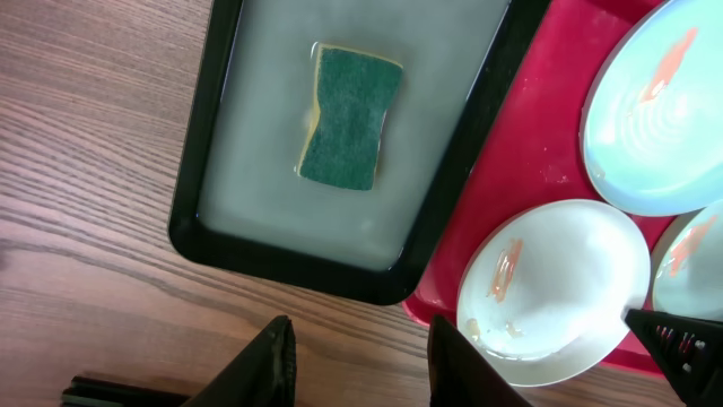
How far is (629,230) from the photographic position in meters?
0.320

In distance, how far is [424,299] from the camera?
1.110ft

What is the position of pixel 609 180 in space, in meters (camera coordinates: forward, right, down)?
(0.308, 0.209, -0.020)

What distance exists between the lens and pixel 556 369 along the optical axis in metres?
0.370

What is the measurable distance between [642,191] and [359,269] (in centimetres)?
25.4

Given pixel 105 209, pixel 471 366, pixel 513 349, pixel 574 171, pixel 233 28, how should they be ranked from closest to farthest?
pixel 471 366 < pixel 233 28 < pixel 105 209 < pixel 574 171 < pixel 513 349

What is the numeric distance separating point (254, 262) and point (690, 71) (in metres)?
0.364

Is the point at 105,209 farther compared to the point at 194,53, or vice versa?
the point at 105,209

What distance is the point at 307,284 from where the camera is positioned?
11.19 inches

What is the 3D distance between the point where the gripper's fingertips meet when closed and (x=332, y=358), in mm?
284

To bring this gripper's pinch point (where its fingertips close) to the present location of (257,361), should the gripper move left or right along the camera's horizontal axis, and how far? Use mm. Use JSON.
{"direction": "left", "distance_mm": 19}

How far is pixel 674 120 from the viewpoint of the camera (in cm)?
29.4

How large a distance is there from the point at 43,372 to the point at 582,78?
0.517 meters

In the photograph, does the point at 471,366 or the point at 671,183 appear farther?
the point at 671,183

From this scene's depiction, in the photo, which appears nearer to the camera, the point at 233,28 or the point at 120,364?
the point at 233,28

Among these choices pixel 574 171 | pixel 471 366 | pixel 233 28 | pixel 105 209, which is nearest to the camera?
pixel 471 366

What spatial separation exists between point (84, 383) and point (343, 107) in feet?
1.119

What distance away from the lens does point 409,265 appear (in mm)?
302

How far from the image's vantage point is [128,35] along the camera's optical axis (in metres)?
0.236

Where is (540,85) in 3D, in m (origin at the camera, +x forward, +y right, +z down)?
(0.277, 0.135, -0.090)

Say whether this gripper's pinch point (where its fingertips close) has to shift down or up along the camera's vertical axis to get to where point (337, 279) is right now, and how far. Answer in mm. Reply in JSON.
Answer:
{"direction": "down", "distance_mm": 28}

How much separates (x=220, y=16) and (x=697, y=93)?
35.6 cm

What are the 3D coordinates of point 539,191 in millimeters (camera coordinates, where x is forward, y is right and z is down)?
(311, 151, -11)

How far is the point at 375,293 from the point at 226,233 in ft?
0.424

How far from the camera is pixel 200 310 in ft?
1.042

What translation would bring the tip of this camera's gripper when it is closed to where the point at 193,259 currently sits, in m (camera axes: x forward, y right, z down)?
(0.164, -0.118, 0.005)

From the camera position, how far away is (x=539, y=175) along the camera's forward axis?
1.001 feet
